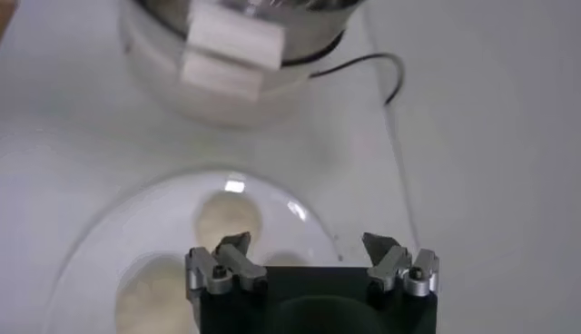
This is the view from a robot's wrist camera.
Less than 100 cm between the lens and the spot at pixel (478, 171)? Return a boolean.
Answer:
true
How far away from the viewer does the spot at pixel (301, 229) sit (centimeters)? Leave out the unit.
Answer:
37.1
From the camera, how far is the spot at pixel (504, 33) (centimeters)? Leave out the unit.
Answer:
42.7
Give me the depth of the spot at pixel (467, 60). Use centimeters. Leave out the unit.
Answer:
48.5
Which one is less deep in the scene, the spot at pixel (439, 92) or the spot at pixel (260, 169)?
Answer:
spot at pixel (260, 169)
